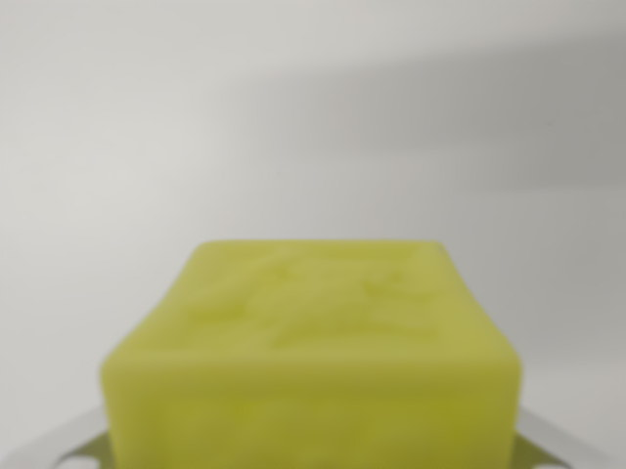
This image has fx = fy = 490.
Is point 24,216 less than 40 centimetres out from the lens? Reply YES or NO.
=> YES.
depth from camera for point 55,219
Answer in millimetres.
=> 279 millimetres, roughly.
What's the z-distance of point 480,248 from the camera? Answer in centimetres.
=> It's roughly 28.1 centimetres from the lens.
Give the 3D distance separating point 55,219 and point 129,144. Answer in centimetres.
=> approx 6.2 centimetres
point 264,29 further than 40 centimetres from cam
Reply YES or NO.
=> NO.
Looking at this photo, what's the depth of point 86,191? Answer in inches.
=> Its depth is about 10.8 inches.
